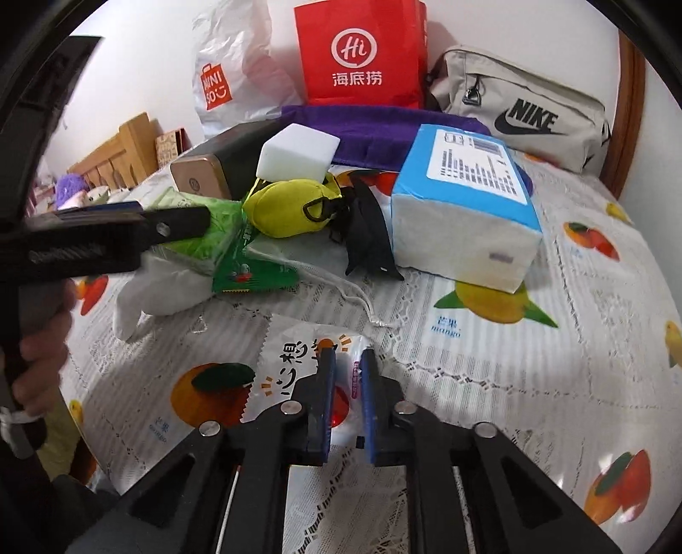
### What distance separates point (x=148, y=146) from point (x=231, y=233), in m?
That's roughly 0.975m.

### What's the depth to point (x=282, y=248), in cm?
Estimated at 17.2cm.

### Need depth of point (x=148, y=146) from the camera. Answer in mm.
Looks like 666mm.

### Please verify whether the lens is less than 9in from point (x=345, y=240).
yes

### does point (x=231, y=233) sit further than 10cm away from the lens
yes

